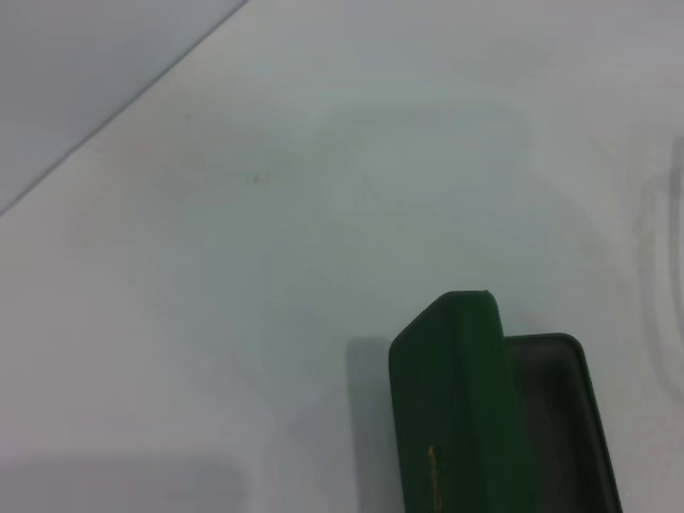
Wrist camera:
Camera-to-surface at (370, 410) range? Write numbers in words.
two hundred seventy-three millimetres
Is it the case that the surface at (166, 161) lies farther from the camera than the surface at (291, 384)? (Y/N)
Y
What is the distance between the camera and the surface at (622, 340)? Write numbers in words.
two hundred eighty-five millimetres
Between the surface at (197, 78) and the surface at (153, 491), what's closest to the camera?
the surface at (153, 491)
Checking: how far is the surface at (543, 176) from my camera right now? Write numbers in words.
three hundred eighteen millimetres
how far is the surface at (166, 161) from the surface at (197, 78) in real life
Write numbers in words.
fifty-one millimetres
